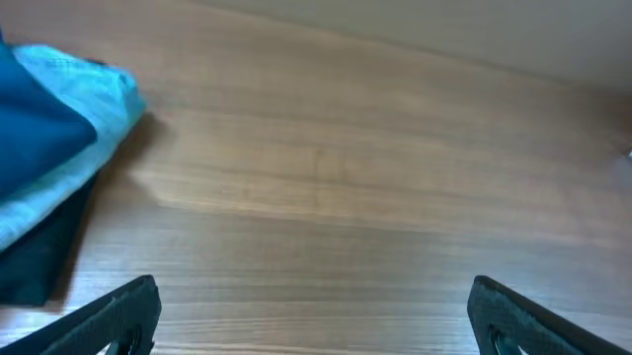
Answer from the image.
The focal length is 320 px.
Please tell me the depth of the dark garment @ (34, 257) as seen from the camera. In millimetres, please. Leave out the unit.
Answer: 235
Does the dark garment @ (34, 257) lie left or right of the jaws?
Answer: left
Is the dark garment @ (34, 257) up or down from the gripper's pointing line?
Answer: down
